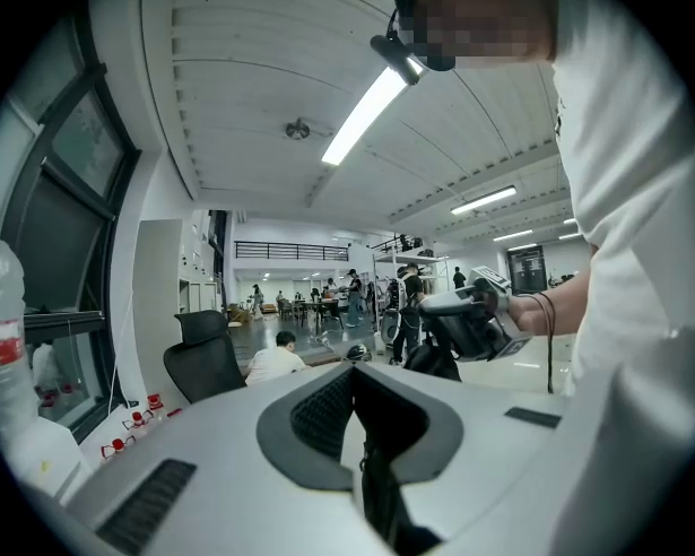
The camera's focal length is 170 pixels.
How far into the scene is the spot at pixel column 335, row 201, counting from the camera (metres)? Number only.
2.98
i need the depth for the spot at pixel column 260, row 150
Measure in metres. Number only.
1.59
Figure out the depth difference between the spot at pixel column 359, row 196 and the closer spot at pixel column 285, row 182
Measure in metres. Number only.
0.56
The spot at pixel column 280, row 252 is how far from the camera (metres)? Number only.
4.97
